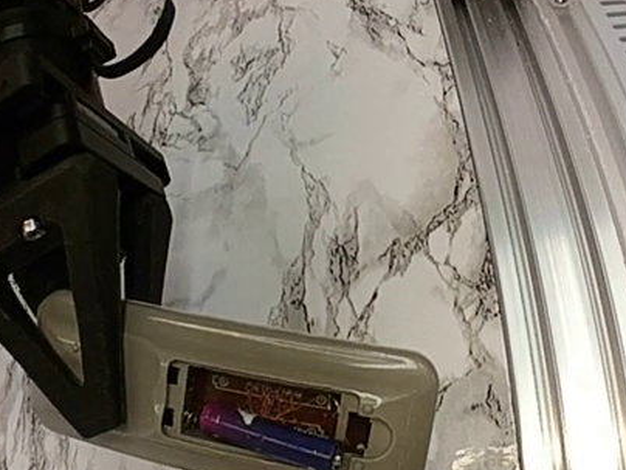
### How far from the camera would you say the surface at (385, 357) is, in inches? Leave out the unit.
5.5

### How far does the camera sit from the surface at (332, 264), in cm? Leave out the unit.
24.5

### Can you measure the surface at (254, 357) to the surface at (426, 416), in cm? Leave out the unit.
5.1

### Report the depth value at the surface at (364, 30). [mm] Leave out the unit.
310

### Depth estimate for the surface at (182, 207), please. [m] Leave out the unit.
0.292

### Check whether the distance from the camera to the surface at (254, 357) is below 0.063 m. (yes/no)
No.

